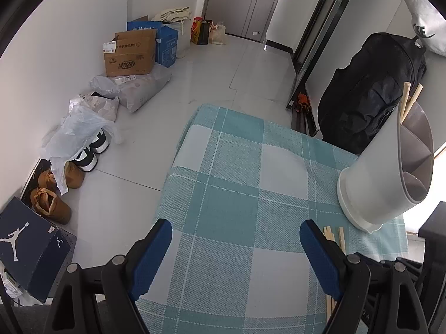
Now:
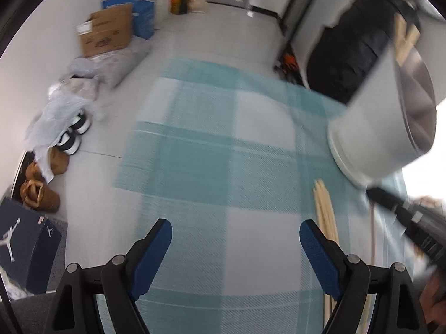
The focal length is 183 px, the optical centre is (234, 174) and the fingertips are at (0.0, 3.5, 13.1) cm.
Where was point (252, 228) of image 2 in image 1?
[271, 265]
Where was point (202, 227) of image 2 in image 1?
[231, 263]
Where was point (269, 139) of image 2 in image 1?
[287, 189]
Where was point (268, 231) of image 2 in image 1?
[284, 267]
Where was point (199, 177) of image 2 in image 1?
[229, 221]
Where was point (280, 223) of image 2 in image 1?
[294, 261]
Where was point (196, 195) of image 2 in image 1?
[227, 236]
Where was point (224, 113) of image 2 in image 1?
[250, 165]
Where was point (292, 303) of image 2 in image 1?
[300, 325]
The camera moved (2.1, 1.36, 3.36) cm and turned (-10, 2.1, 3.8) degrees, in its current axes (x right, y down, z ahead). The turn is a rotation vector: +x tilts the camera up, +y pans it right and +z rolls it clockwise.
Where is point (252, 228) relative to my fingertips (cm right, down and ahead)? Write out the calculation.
Match in image 1: (271, 265)
Lens distortion: too large to triangulate
Depth by eye ~ 14.9 cm
Right of the camera ~ 1.5 cm
Down from the camera ~ 4.6 cm
From the fingertips = (right, down, depth) - fingertips = (1.5, 4.6, 14.9) - (0.0, 3.5, 13.1) = (1.5, 1.1, 1.8) cm
Between the fingers? maybe
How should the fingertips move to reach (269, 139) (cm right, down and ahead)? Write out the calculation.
Match in image 1: (287, 189)
Lens distortion: too large to triangulate
Depth by eye ~ 19.1 cm
Right of the camera ~ 3.7 cm
Down from the camera ~ -3.8 cm
From the fingertips = (right, down, depth) - fingertips = (3.7, -3.8, 19.1) - (0.0, 3.5, 13.1) = (3.7, -7.3, 6.0) cm
Between the fingers? no
